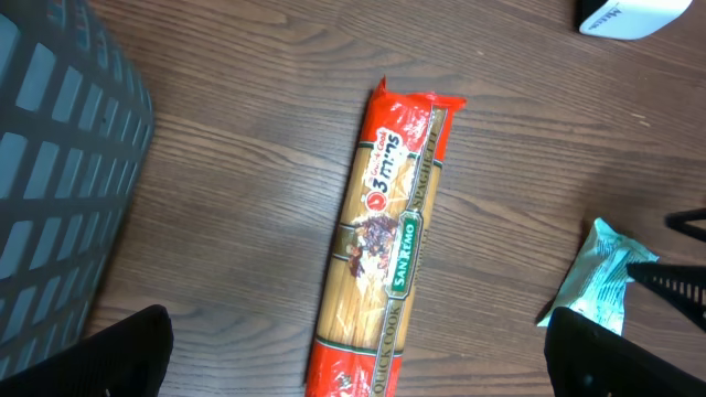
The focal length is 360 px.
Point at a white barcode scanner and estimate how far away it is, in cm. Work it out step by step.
Location: (623, 20)
Opposite edges: (584, 19), (672, 19)
Apparent size = 672 - 584 = 88 px
Physical size ≈ 8.5 cm
Distance from the camera = focal length × physical size / apparent size = 360 × 8.5 / 88 = 34.8 cm
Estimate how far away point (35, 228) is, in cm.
16.8
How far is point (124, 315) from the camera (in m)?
0.314
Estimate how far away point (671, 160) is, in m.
0.418
